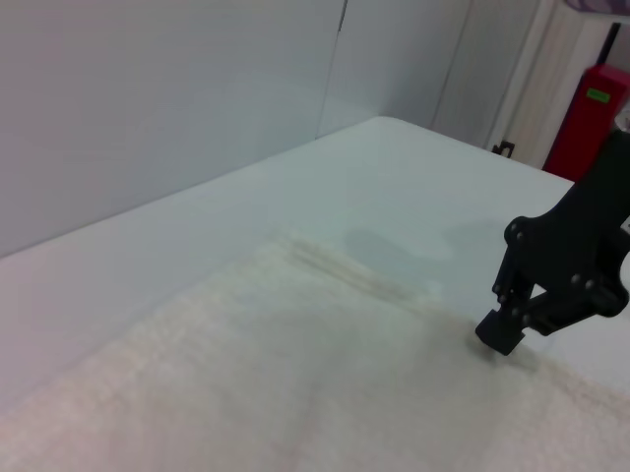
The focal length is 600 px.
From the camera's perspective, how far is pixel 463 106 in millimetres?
1085

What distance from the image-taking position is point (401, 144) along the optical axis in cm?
69.6

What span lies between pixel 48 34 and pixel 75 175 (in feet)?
0.309

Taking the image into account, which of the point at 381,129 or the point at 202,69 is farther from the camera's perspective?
the point at 381,129

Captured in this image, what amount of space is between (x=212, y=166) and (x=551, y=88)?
1.799 m

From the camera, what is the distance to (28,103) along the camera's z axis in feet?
1.121

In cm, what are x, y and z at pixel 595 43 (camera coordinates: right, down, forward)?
(103.8, -70.7, 219.1)

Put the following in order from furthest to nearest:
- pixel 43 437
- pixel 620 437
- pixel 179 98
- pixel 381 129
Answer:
pixel 381 129 > pixel 179 98 > pixel 620 437 > pixel 43 437

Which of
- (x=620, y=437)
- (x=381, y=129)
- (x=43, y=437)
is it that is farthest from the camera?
(x=381, y=129)

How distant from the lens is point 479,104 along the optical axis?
1.173 metres

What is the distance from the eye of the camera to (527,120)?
2097 mm

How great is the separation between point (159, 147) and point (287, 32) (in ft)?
0.532

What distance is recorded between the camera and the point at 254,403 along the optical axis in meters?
0.298

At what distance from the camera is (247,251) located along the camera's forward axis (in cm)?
42.3

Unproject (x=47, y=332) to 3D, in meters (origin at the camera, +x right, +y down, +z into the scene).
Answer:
(-0.136, 0.050, 0.317)

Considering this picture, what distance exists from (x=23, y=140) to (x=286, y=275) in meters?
0.180

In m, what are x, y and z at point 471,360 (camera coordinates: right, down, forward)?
(0.097, 0.073, 0.360)

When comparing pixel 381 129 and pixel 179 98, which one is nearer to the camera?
pixel 179 98

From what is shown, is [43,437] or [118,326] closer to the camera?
[43,437]

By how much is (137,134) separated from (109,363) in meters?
0.184

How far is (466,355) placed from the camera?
0.364 metres

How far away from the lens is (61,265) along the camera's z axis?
0.370 m

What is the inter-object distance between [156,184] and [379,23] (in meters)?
0.338
